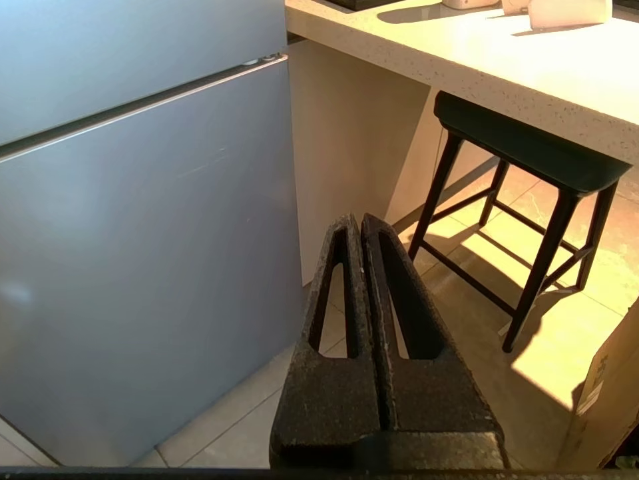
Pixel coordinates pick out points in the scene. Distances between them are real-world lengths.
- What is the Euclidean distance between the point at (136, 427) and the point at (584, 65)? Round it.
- It's about 105 centimeters.
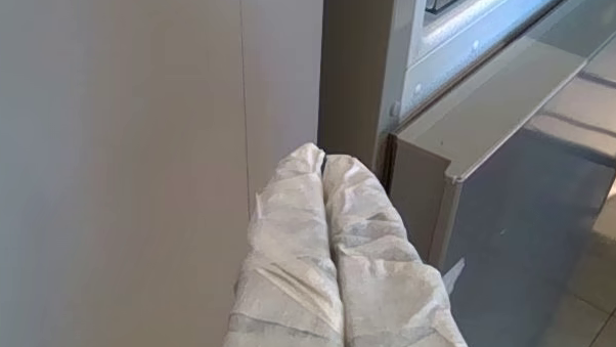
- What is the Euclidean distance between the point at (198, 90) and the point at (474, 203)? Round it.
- It's about 23 centimeters.
